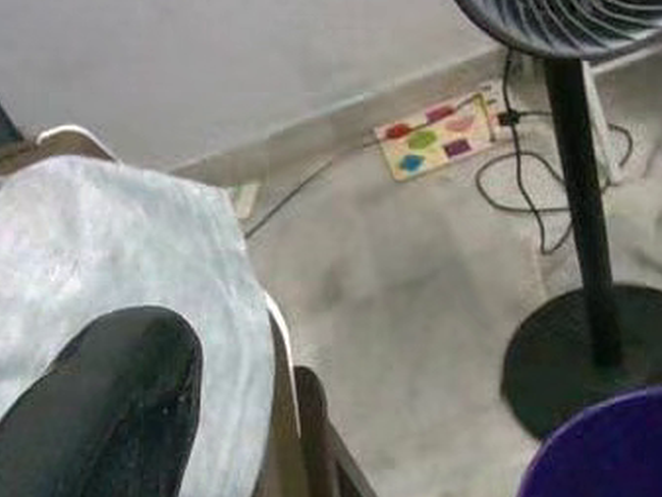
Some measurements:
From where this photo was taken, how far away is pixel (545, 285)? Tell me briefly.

Pixel (545, 285) has a depth from the camera of 121 centimetres.

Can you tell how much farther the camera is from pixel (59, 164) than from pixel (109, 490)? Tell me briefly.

Along the optical axis, pixel (59, 164) is offset behind pixel (109, 490) by 34 centimetres.

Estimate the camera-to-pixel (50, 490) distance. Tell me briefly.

The distance between the lens and pixel (50, 490) is 6 centimetres.

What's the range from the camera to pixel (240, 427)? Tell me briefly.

The distance between the lens and pixel (240, 427) is 35 centimetres.

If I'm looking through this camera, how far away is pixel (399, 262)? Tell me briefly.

Measured from the camera, pixel (399, 262) is 134 centimetres away.

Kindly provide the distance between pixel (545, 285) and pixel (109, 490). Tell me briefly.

The real-world distance between pixel (545, 285) and pixel (109, 490) is approximately 120 centimetres.

